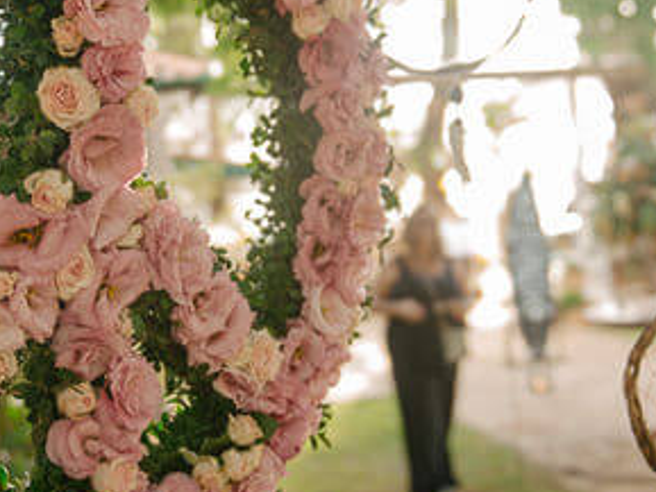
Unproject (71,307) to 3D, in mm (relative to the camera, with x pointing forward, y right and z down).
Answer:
(1445, -435, 102)

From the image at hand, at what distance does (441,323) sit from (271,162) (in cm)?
351

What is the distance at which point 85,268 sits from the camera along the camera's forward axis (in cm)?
143

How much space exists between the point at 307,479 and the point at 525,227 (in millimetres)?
2402

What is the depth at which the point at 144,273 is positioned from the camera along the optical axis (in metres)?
1.52

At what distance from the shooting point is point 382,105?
189 cm

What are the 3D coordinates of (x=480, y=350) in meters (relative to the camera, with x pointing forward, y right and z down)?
(11.37, 1.92, 1.31)

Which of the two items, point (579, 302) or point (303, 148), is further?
point (579, 302)

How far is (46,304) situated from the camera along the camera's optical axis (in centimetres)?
140

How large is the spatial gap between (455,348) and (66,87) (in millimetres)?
4145

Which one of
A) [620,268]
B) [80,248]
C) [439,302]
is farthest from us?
[620,268]

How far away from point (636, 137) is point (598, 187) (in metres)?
0.41

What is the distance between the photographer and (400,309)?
511 centimetres

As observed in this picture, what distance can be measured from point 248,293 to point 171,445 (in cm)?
32

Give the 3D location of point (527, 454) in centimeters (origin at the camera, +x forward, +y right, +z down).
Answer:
(639, 140, 146)

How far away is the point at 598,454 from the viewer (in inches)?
247

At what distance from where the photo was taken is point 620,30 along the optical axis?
17.5 ft

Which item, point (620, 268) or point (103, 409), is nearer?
point (103, 409)

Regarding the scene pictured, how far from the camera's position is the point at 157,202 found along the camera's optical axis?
157 centimetres

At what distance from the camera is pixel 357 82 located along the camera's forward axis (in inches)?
69.2

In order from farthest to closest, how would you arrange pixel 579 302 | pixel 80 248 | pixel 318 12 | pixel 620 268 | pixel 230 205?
pixel 579 302 > pixel 230 205 > pixel 620 268 > pixel 318 12 > pixel 80 248

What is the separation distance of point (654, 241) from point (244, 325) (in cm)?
456

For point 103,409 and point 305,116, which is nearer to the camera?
point 103,409
